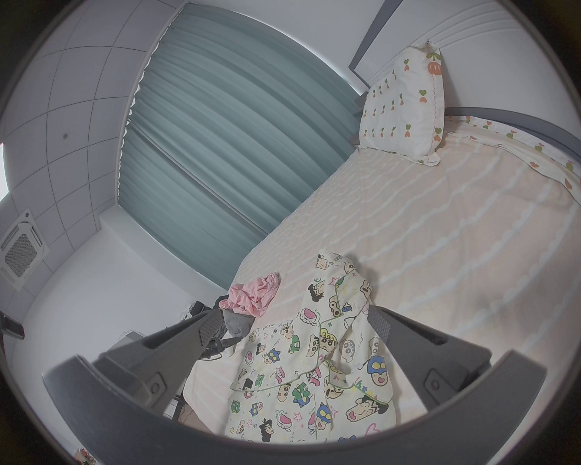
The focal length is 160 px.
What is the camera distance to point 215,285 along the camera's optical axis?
102.74 inches

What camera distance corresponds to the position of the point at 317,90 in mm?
1030

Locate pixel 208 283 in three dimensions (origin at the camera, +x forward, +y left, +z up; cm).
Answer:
(254.4, 145.6, -89.9)

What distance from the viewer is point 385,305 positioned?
0.832 feet

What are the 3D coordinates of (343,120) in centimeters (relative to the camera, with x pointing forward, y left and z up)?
(115.1, -46.0, 98.0)

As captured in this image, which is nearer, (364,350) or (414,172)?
(364,350)

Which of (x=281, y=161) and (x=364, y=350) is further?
(x=281, y=161)

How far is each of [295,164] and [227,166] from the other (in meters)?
0.709

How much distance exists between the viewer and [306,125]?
47.58 inches

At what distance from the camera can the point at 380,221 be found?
0.407 m

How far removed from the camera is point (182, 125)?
1.236 meters

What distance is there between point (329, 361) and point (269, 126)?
1581 mm

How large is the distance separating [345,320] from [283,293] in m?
0.356

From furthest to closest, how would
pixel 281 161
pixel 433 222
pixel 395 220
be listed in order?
1. pixel 281 161
2. pixel 395 220
3. pixel 433 222

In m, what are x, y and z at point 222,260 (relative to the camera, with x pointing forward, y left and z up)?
(2.251, 1.028, -0.414)

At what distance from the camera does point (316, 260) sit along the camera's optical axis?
0.561m

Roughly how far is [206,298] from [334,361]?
9.120 feet

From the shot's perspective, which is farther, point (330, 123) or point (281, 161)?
point (281, 161)

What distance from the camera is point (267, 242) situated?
1.371 metres

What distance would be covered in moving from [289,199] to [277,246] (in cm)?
71.0

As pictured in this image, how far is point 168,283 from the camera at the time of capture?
2.115m

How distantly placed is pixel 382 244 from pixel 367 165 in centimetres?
49.8

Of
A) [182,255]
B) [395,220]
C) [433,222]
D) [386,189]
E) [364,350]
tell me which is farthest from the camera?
[182,255]
